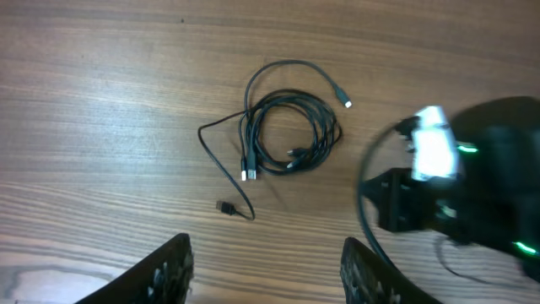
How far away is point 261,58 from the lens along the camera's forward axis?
0.413 metres

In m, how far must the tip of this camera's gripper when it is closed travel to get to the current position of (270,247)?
0.308

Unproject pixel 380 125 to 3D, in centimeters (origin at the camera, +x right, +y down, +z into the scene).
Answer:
(16.8, -4.2, 41.7)

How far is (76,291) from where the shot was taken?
36.2cm

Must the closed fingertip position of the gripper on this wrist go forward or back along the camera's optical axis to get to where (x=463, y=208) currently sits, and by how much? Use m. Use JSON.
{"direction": "forward", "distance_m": 0.140}

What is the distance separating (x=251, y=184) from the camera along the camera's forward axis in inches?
15.48

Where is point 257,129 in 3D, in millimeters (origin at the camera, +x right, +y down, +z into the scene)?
(-19, -34, 400)

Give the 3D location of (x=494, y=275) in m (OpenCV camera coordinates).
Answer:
(0.336, 0.185, 0.407)

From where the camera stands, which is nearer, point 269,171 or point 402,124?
point 402,124

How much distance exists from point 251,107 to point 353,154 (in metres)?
0.166

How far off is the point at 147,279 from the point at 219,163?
0.333 meters

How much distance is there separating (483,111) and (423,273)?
29.1cm

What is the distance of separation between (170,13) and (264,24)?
0.142m

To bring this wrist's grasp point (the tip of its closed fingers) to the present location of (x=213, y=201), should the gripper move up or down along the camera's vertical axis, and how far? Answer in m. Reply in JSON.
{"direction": "down", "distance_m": 0.035}

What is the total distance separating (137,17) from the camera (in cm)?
40.5

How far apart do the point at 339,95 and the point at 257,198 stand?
0.195 m

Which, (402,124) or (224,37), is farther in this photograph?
(224,37)

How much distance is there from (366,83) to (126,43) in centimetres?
36.6

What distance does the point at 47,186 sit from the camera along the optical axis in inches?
14.64

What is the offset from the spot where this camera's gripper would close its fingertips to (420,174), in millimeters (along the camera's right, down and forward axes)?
(153, -12, 181)

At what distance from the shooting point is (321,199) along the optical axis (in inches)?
15.69

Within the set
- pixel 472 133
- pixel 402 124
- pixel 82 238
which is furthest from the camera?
pixel 82 238

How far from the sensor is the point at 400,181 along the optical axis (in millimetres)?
278

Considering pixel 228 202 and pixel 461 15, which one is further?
pixel 461 15

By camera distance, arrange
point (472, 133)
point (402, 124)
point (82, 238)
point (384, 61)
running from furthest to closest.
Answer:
point (384, 61), point (82, 238), point (402, 124), point (472, 133)

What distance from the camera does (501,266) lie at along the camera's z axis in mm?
410

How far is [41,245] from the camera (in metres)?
0.364
